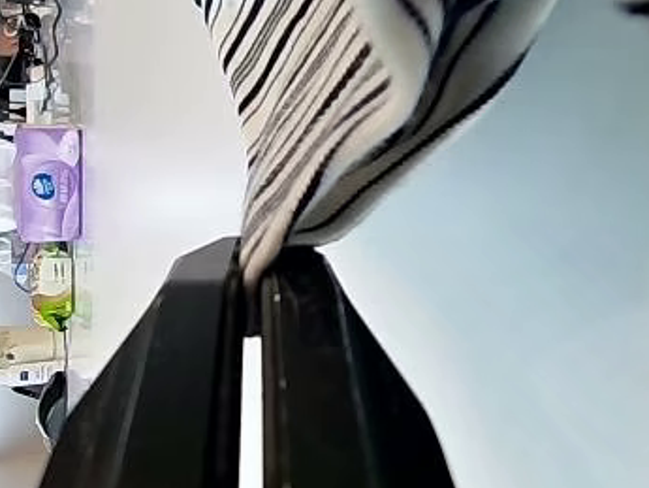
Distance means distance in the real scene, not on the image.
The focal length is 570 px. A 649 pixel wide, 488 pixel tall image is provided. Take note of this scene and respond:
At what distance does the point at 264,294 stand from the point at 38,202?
0.627 m

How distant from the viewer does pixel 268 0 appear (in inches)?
5.45

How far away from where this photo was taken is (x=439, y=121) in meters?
0.080

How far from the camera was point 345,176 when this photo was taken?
0.083m

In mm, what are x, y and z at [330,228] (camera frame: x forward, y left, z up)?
(88, -1, 2)

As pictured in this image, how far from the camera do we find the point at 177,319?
69mm

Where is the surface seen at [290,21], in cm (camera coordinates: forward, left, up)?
(12.4, 0.8, 4.9)

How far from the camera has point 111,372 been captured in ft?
0.208

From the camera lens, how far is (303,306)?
73mm

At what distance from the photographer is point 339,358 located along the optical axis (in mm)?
66

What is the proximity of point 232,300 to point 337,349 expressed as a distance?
1.6 centimetres

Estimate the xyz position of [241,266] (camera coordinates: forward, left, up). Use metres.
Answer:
(0.080, 0.012, -0.003)

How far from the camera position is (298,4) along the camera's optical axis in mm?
123

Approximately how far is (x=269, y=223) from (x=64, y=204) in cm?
61.4

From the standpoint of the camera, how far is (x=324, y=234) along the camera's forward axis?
3.49 inches
